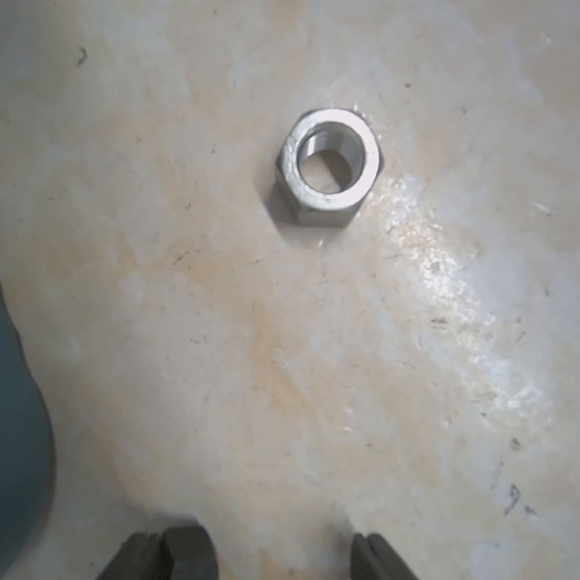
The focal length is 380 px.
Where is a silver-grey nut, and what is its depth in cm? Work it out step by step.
Pixel: (335, 129)
Edge pixels: (278, 167), (380, 167)
Size in the image = 380 - 278 = 102 px
Real size ≈ 2.4 cm
Depth = focal length * real size / size in the image = 380 * 2.4 / 102 = 8.9 cm
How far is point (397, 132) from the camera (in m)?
0.101
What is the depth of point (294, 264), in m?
0.102
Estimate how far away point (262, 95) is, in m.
0.104
